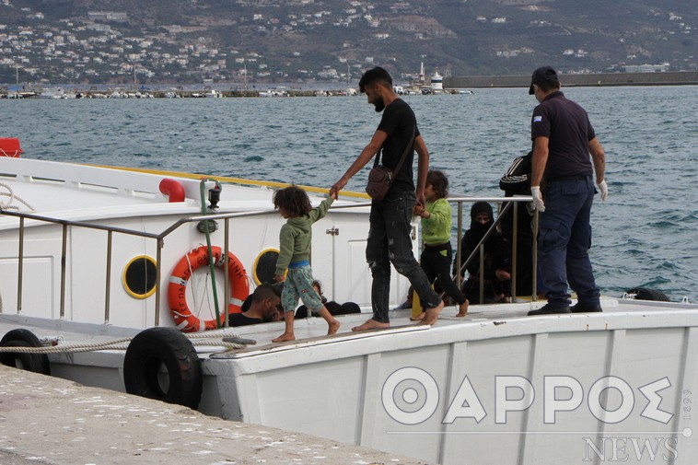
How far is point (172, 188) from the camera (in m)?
17.80
